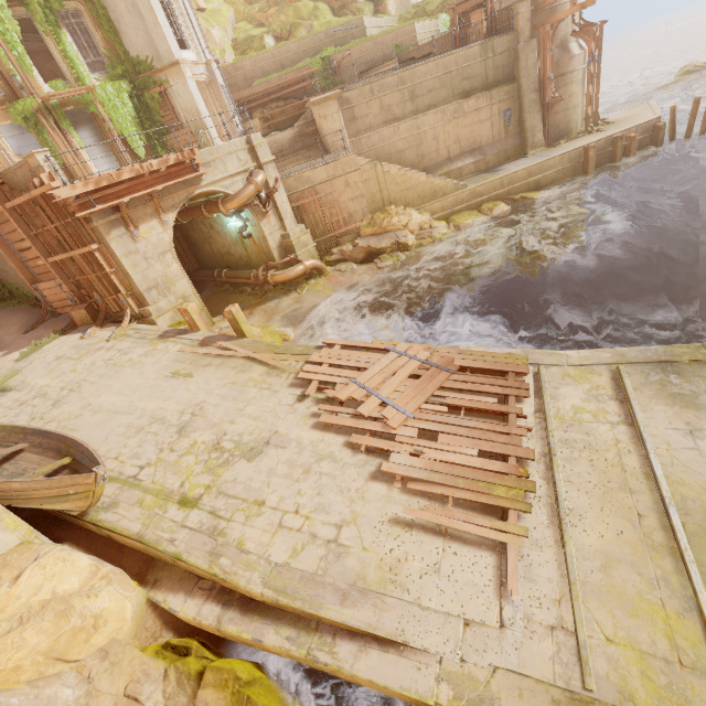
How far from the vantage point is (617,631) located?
4.19 meters

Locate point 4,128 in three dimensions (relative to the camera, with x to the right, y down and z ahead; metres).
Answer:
(-17.19, -11.09, 17.44)

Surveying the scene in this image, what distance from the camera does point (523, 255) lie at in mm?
14242

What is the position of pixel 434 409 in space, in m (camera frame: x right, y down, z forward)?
(1.69, 1.18, 7.36)

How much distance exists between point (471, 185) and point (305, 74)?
45.6 ft

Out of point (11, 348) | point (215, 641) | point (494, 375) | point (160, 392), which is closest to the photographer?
point (215, 641)

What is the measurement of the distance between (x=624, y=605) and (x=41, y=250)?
17.5 meters

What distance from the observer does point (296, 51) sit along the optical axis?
77.6 ft

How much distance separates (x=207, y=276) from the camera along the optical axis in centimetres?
2053

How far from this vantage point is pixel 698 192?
1567 cm

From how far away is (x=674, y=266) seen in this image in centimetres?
1148

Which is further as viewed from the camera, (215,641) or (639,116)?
(639,116)

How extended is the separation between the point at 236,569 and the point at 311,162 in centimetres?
1812

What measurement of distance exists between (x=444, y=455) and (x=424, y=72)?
65.7 ft

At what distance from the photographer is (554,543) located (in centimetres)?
513

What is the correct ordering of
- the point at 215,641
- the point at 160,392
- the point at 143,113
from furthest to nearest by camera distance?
the point at 143,113 > the point at 160,392 > the point at 215,641

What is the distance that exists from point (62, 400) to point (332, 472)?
320 inches

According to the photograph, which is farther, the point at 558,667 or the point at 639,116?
the point at 639,116

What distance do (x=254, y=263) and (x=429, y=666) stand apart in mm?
16974

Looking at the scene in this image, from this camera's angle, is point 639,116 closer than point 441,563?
No

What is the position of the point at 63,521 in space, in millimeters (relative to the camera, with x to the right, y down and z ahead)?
(-5842, 3394, 7121)

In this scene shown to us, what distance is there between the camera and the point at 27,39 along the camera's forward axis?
19875mm

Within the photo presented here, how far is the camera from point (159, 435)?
8039 mm
